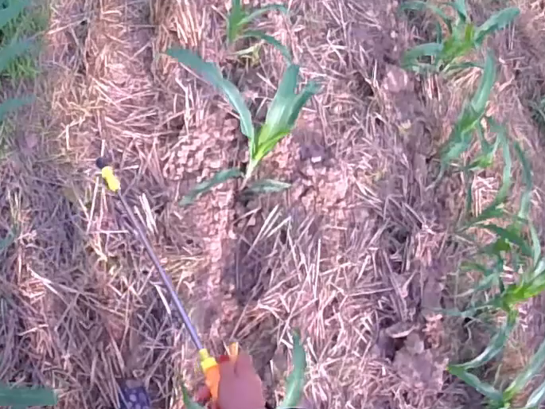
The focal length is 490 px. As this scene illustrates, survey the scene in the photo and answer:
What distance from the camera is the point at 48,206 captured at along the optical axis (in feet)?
3.870

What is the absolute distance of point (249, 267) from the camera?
1315mm

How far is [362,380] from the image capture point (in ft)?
4.342

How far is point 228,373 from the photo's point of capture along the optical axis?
570 millimetres

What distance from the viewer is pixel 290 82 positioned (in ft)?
3.945

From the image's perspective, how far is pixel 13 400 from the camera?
76.5 centimetres
